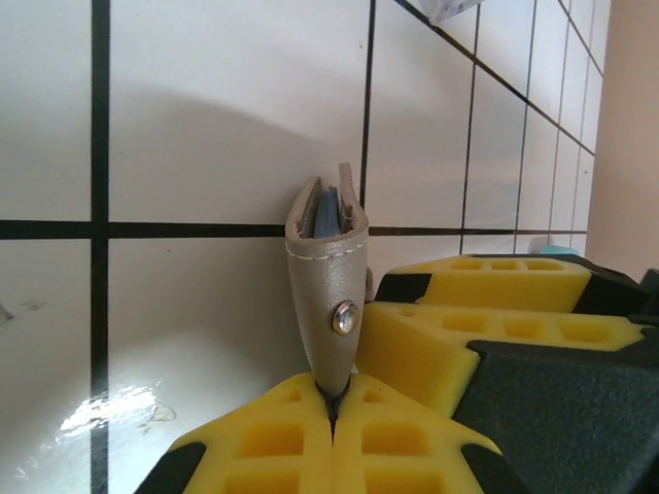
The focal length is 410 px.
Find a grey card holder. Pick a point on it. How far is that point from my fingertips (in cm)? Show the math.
Where the fingertips would meet: at (333, 397), depth ≈ 9.4 cm
Grey card holder: at (327, 221), depth ≈ 11.9 cm
Forward = object depth - fingertip depth = 11.9 - 9.4 = 2.5 cm
Right of the fingertips ≈ -0.1 cm
Down from the fingertips ≈ -4.2 cm
Distance = sqrt(forward^2 + right^2 + down^2) = sqrt(2.5^2 + (-0.1)^2 + (-4.2)^2) = 4.9 cm
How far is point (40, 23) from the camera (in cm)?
8.2
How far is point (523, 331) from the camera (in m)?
0.09
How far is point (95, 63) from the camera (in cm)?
9.0
